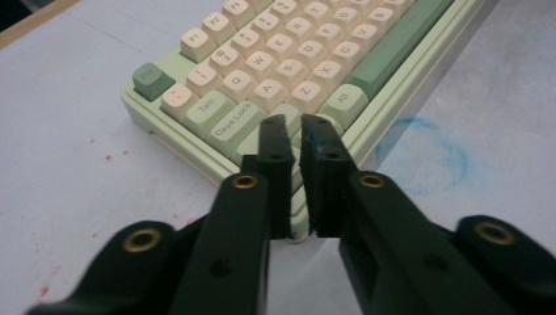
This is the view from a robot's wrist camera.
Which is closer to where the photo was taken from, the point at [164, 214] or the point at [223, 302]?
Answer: the point at [223, 302]
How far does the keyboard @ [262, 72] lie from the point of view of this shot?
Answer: approximately 163 millimetres
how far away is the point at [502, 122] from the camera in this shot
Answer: approximately 154 millimetres
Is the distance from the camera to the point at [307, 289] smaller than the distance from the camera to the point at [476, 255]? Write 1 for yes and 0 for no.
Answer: 0
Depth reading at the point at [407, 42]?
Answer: approximately 159 millimetres
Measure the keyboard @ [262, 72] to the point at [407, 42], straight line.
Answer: approximately 83 millimetres
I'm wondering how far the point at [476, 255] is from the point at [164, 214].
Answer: approximately 144 millimetres
